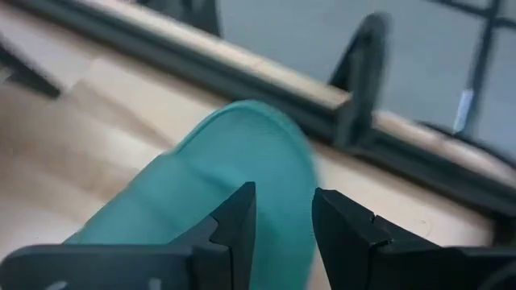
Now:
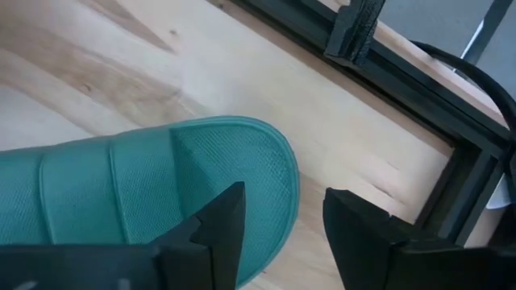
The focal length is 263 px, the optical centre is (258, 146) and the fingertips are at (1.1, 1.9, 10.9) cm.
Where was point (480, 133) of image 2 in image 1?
[510, 204]
